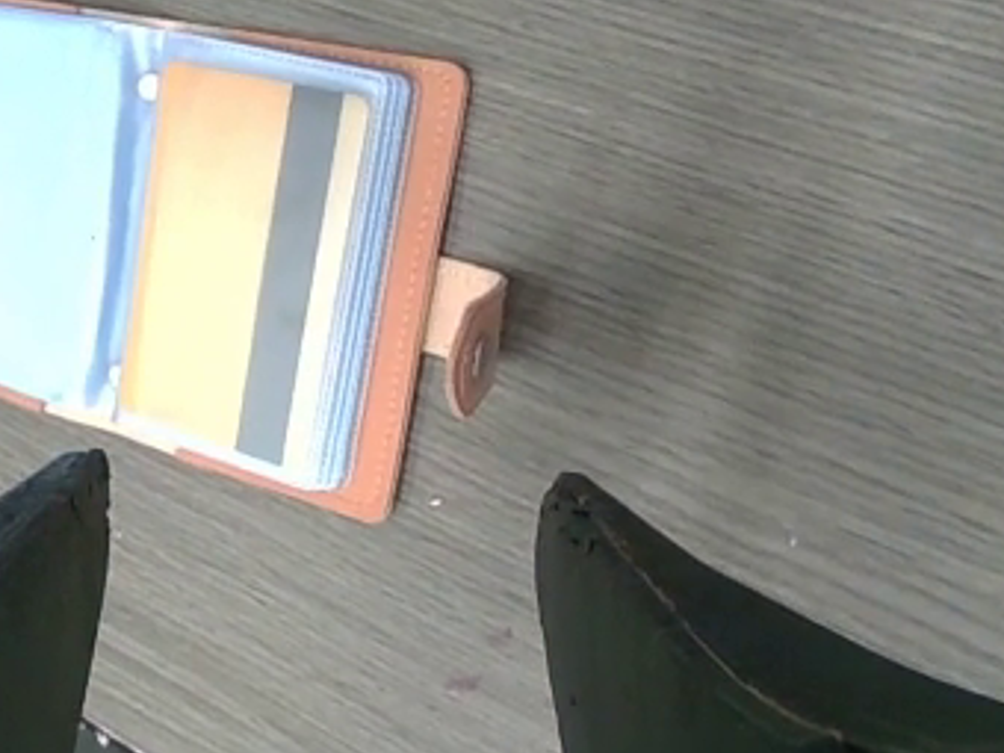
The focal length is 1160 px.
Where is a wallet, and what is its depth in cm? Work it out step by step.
Pixel: (166, 225)
Opposite edges: (161, 447), (223, 32)
Apparent span = √((223 - 161)² + (447 - 32)²) = 420 px
Actual span ≈ 9.9 cm
Distance from the camera = focal length × actual span / apparent span = 1160 × 9.9 / 420 = 27.3 cm
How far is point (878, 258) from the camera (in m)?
0.212
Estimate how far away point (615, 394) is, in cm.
23.9
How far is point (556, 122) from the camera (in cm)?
23.6
